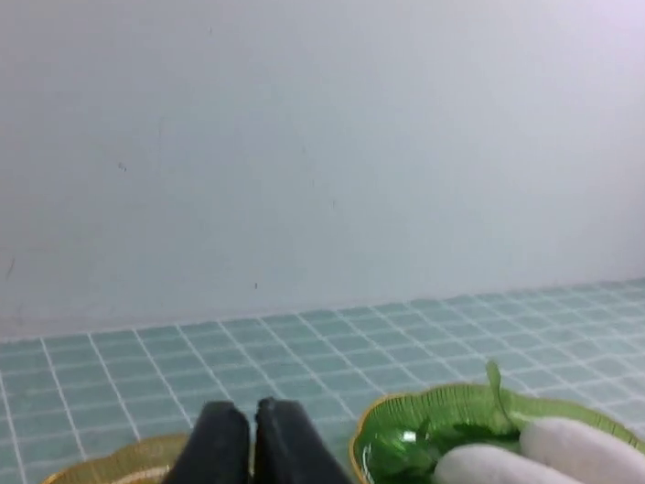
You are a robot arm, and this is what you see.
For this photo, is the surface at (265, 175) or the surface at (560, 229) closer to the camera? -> surface at (265, 175)
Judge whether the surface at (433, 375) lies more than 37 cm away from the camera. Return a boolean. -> True
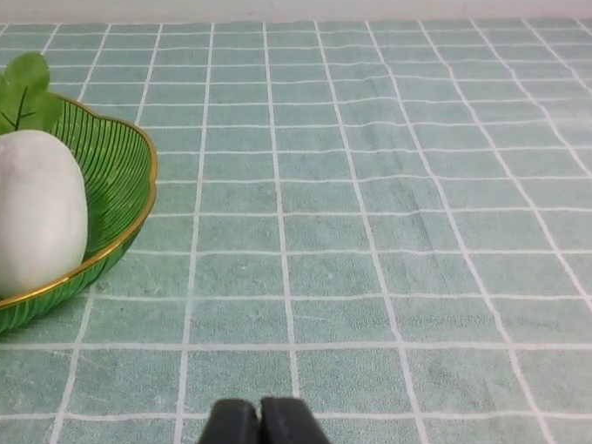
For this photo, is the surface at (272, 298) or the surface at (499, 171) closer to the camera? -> surface at (272, 298)
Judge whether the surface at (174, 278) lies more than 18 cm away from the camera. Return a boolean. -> True
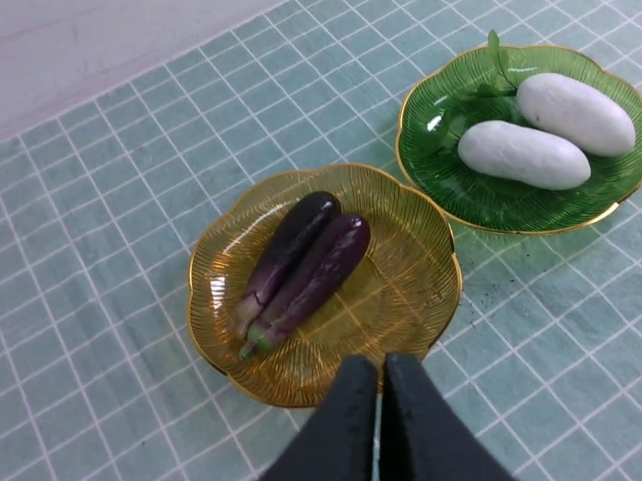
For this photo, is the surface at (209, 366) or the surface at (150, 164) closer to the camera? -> surface at (209, 366)
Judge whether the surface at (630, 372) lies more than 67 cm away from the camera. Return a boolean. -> False
